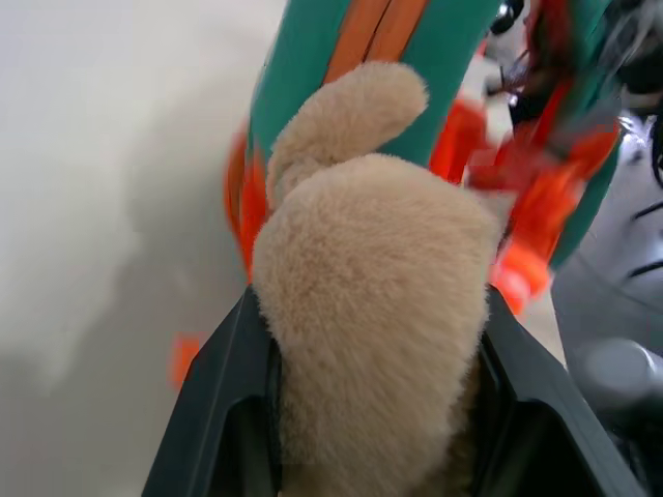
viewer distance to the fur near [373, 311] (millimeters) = 61
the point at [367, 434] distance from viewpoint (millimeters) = 60
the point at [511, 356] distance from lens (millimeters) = 63
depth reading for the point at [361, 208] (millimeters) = 66
